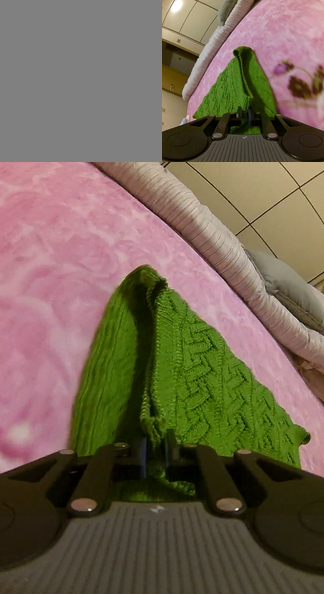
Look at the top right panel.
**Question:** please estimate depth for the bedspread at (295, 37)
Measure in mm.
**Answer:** Approximately 167 mm.

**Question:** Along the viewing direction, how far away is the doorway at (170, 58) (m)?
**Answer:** Approximately 2.180 m.

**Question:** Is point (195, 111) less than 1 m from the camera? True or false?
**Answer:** True.

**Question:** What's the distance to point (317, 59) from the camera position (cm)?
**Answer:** Approximately 11.0 cm.

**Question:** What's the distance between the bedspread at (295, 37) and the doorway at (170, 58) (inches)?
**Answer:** Approximately 124.1 in.

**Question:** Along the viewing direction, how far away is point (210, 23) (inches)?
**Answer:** Approximately 59.4 in.

